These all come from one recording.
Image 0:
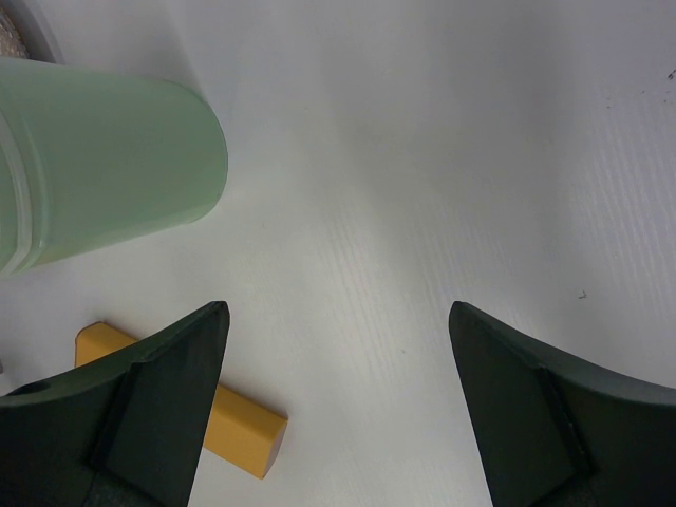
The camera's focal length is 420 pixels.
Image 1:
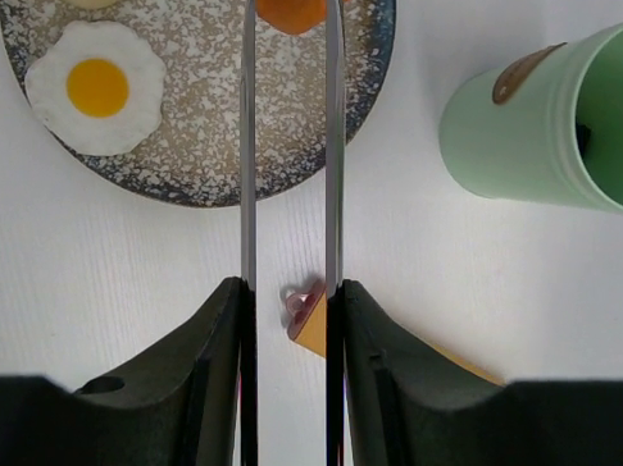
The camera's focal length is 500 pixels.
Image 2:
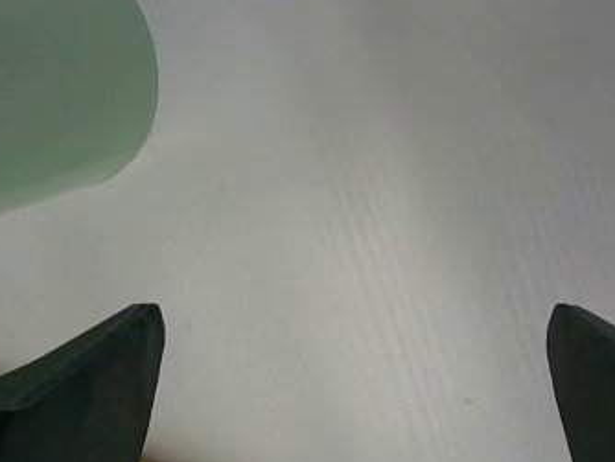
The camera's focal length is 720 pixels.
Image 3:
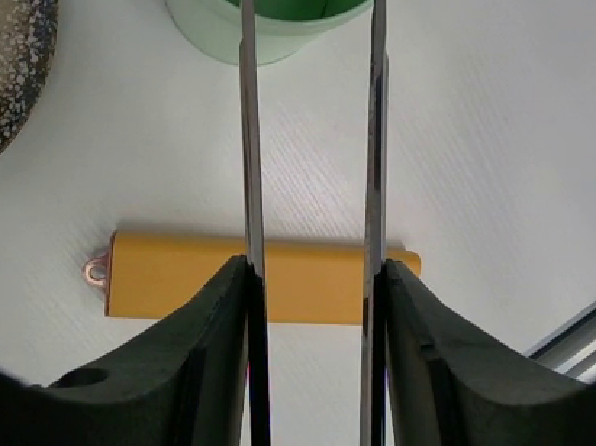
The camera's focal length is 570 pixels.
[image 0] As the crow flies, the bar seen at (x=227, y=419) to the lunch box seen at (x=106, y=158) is 219 millimeters.
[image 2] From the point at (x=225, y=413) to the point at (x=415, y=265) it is 120 millimeters.
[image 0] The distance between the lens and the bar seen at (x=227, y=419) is 328 millimeters.
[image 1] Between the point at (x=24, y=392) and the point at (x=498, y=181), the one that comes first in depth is the point at (x=24, y=392).
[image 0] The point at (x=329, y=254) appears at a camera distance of 287 millimeters.
